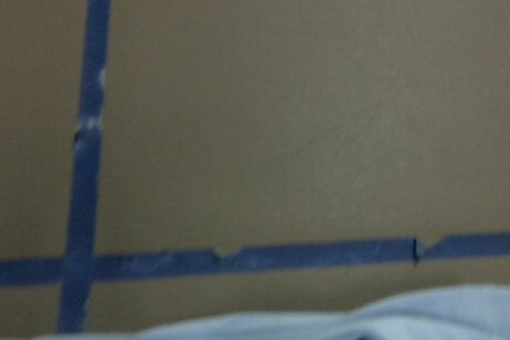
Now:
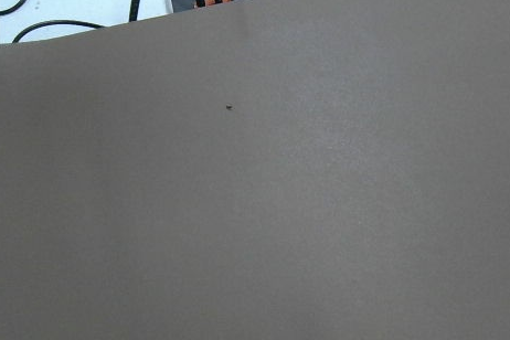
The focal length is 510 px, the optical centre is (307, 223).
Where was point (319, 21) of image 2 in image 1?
out of view
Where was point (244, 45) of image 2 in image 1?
out of view
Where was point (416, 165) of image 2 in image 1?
out of view
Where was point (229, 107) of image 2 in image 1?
out of view
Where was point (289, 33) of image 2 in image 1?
out of view
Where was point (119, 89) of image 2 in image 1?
out of view
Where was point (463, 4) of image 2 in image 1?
out of view
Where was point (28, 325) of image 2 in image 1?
out of view
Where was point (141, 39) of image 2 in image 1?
out of view
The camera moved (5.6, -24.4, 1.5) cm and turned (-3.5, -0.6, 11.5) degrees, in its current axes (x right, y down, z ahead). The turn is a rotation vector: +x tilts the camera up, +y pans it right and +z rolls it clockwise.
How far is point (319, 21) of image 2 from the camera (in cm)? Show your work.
Match in image 1: out of view, so can't triangulate
Depth by eye ≈ 33.0 cm
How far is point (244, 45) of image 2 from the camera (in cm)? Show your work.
Match in image 1: out of view, so can't triangulate
Depth by eye ≈ 32.1 cm
